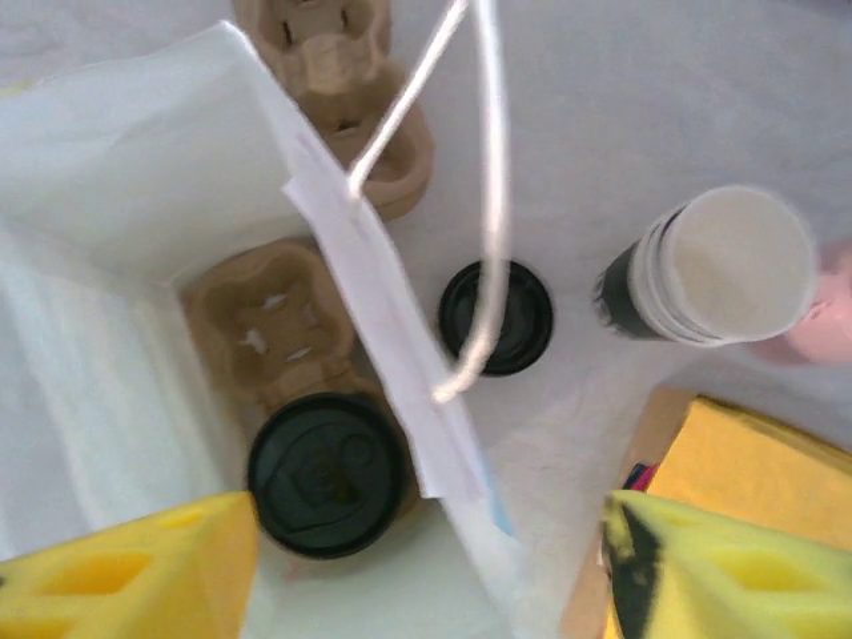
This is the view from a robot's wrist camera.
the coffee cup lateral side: left
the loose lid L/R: right
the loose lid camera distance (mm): 405
